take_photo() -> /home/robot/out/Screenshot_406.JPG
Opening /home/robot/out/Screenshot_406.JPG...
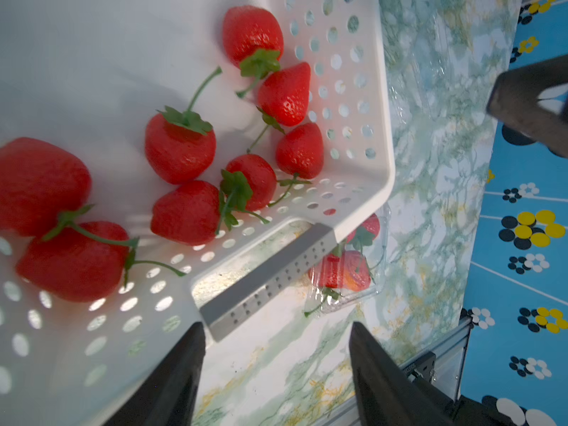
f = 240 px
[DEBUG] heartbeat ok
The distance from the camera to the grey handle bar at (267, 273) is 12cm.
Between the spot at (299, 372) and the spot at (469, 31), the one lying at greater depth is the spot at (469, 31).
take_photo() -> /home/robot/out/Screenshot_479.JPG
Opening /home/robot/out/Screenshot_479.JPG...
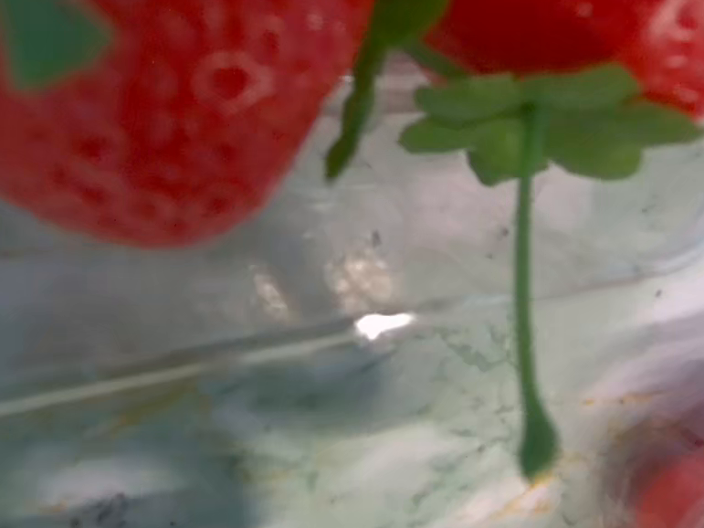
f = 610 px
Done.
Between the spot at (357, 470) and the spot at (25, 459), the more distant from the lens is the spot at (357, 470).
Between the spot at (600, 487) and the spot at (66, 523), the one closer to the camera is the spot at (66, 523).
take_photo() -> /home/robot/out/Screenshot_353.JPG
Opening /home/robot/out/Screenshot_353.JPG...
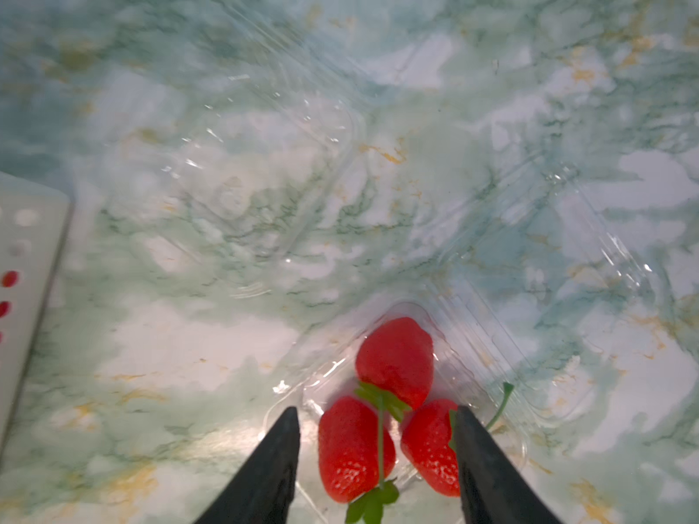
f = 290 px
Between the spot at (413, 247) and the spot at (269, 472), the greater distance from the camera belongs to the spot at (413, 247).
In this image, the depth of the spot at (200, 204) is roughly 18cm.
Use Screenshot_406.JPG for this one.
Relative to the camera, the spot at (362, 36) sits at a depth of 15cm.
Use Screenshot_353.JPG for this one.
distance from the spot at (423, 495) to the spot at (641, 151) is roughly 23cm
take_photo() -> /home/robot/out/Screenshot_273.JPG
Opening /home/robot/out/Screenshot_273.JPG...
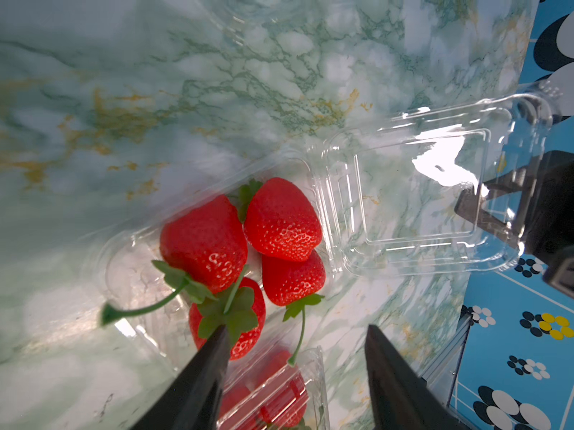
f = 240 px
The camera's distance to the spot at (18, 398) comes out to 11cm.
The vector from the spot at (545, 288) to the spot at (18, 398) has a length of 70cm.
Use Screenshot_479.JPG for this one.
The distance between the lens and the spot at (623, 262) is 12cm.
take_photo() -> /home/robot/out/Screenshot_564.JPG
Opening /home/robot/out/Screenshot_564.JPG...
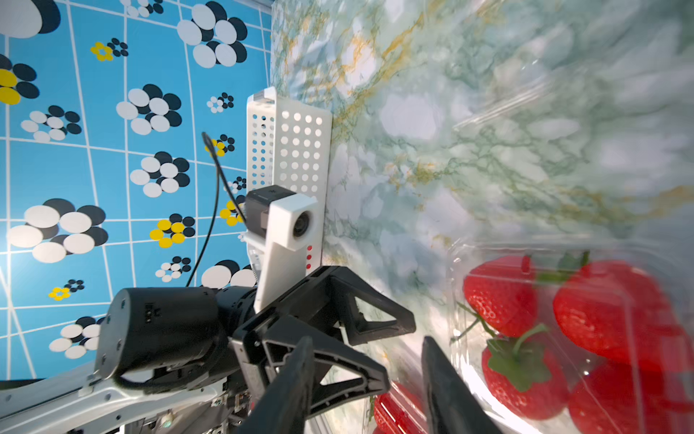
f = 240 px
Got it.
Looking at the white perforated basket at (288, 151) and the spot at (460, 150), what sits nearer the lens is the spot at (460, 150).
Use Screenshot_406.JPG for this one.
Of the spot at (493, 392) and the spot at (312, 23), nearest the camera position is the spot at (312, 23).
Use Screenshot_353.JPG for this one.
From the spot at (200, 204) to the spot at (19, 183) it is 10cm.
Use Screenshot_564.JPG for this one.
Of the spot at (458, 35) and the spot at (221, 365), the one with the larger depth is the spot at (221, 365).
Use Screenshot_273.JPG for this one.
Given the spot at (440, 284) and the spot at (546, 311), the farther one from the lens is the spot at (546, 311).
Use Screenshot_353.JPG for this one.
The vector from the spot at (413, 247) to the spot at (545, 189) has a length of 9cm.
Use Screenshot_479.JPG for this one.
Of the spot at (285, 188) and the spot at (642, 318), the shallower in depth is the spot at (285, 188).
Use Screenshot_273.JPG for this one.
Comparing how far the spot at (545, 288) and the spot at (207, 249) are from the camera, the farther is the spot at (545, 288).
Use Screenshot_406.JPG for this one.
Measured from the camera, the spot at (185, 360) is 8cm away.
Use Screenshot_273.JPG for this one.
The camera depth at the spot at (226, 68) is 12cm.
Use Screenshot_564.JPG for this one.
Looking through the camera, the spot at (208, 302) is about 21cm away.
